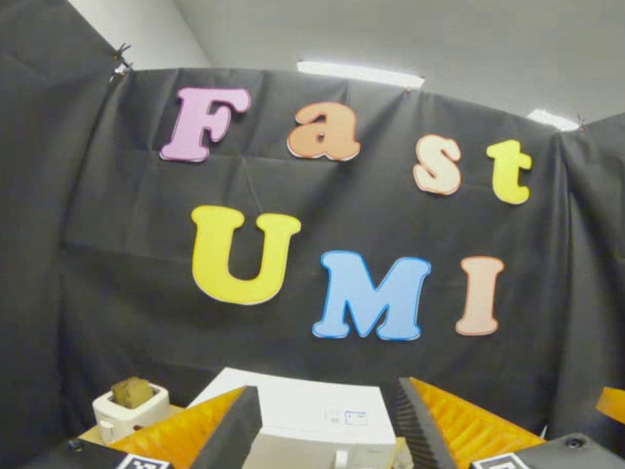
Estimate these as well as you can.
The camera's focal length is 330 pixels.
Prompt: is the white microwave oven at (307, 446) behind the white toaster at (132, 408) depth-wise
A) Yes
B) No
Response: B) No

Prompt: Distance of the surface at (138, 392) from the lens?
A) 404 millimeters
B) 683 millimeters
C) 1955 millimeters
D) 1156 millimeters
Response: B) 683 millimeters

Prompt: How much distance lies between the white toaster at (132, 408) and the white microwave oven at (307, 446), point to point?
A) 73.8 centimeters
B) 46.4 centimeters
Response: B) 46.4 centimeters

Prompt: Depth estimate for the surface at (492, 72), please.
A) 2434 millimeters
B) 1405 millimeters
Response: A) 2434 millimeters

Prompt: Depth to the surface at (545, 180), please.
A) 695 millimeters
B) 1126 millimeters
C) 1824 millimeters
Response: B) 1126 millimeters

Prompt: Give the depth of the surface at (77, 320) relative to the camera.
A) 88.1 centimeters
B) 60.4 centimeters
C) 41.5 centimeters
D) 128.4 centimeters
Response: A) 88.1 centimeters

